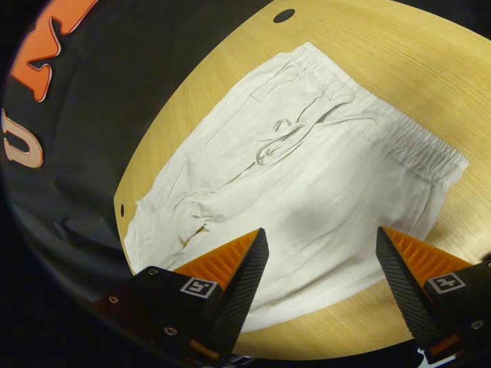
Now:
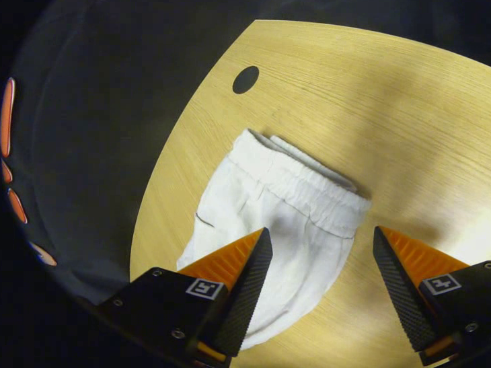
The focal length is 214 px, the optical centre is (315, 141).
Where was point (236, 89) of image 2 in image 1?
[276, 20]
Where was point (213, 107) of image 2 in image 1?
[255, 30]
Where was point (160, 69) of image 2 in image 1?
[224, 2]
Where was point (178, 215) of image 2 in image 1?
[203, 98]
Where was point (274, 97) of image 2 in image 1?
[301, 25]
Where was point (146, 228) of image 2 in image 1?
[165, 119]
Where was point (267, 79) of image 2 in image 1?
[299, 17]
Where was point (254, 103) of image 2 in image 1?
[287, 28]
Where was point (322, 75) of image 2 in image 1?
[334, 16]
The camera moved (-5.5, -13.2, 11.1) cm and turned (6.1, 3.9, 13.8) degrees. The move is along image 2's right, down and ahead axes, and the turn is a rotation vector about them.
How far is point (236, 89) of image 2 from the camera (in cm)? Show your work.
Match in image 1: (276, 20)
Lens distortion: too large to triangulate
Depth ≈ 30.5 cm
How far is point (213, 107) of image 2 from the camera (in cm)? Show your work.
Match in image 1: (255, 30)
Lens distortion: too large to triangulate
Depth ≈ 32.0 cm
